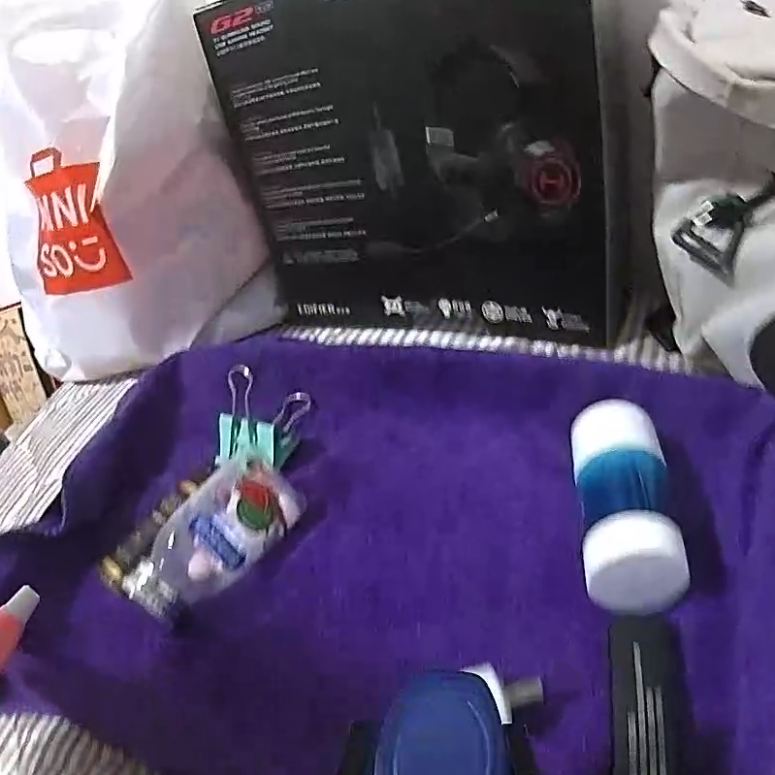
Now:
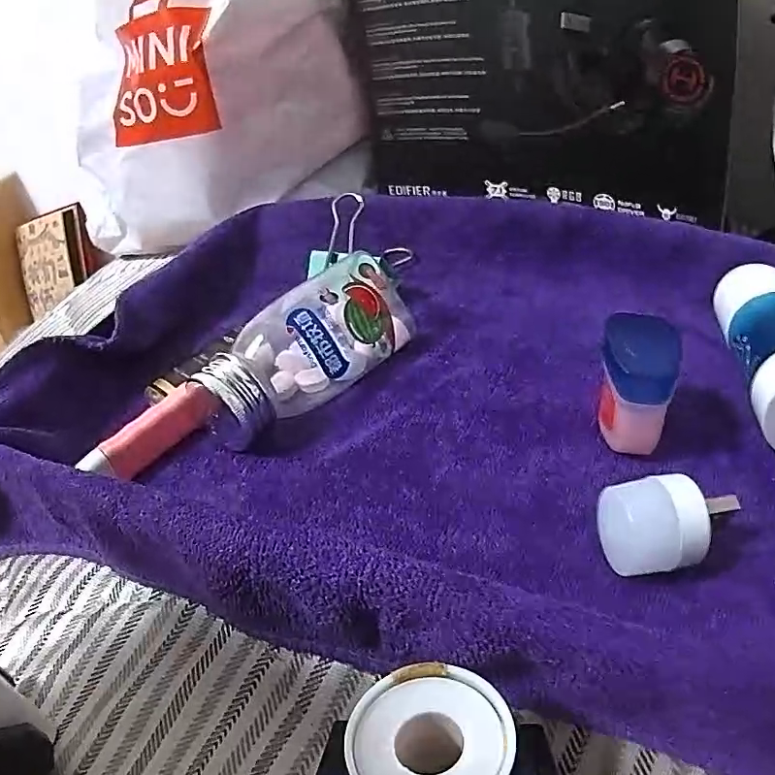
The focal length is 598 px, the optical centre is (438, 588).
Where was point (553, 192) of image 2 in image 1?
[444, 304]
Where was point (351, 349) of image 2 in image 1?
[246, 542]
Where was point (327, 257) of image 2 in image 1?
[231, 426]
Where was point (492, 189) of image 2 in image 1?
[388, 304]
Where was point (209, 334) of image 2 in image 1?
[147, 497]
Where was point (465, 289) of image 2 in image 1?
[354, 440]
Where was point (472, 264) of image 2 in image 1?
[362, 409]
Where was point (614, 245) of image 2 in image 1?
[485, 382]
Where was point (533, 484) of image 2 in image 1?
[390, 664]
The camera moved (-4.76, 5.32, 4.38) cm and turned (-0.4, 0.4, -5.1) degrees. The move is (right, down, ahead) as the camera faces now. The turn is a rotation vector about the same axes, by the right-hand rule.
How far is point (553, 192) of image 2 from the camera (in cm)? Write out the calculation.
Same point in image 1: (444, 304)
Lens distortion: too large to triangulate
Depth by eye ≈ 27.3 cm
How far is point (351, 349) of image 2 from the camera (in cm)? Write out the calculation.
Same point in image 1: (246, 542)
Lens distortion: too large to triangulate
Depth by eye ≈ 19.0 cm
